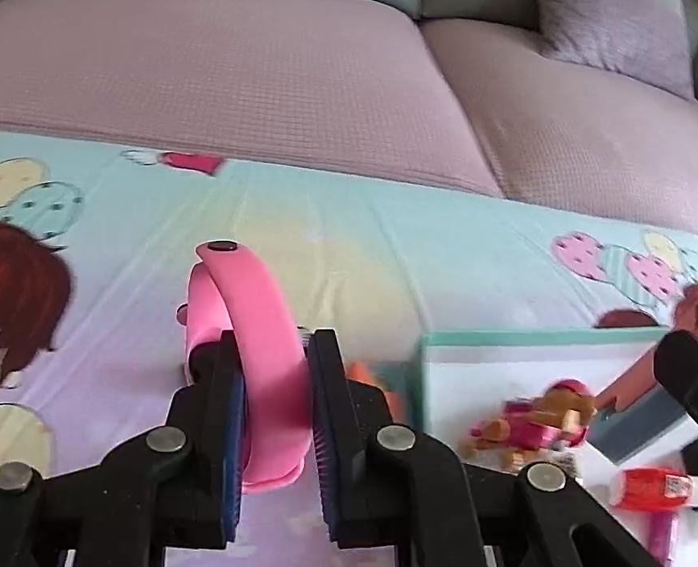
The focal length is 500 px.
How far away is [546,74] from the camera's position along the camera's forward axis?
0.67 meters

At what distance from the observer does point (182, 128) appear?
41.3 centimetres

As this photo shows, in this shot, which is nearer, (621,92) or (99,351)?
(99,351)

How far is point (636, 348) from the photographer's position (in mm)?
322

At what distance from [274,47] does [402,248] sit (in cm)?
33.5

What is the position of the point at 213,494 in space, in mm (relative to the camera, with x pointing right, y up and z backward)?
(-20, -34, -70)

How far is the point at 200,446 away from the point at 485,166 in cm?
50.5

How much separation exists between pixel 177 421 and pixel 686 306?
17.68 inches

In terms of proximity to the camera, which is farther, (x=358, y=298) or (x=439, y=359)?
(x=358, y=298)

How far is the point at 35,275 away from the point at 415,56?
0.57 m

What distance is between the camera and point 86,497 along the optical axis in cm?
6.5

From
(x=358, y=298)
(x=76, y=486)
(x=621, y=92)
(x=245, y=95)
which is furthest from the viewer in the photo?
(x=621, y=92)

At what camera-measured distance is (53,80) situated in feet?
1.38

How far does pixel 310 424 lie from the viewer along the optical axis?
0.357 feet

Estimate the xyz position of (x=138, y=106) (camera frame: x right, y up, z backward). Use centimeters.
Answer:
(-19.9, 16.7, -41.9)

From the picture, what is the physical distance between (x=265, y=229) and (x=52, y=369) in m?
0.17

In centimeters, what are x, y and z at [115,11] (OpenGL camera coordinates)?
(-30.3, 35.8, -53.0)

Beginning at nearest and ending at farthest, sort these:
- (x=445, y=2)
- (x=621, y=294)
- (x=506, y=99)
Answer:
(x=621, y=294) → (x=506, y=99) → (x=445, y=2)

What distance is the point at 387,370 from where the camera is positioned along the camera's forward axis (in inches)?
11.29

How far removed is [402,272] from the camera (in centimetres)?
33.9

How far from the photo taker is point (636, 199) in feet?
1.67

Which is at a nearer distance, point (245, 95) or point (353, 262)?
point (353, 262)

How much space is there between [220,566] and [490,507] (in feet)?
0.59
